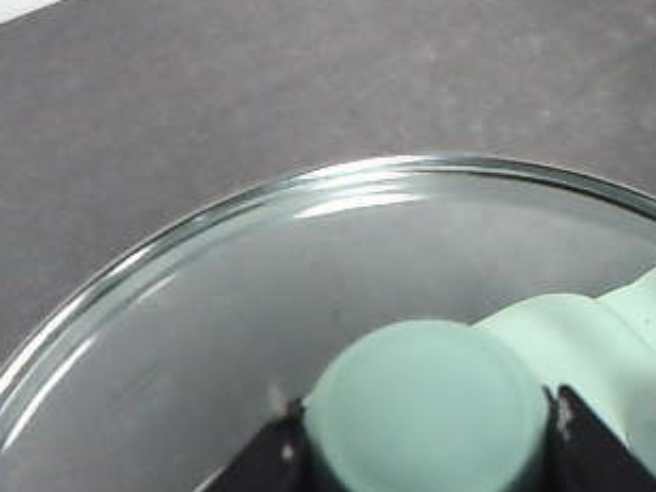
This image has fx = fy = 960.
For this image, determine the depth of point (331, 346). Report lengths in centimeters. Digits only.
Answer: 19
Need to know how much deeper point (33, 254) is than point (444, 165). Report lengths in centimeters. Digits only.
Answer: 29
What's the distance to point (412, 448) from the camera position (centimeters)? Digits only.
Answer: 11
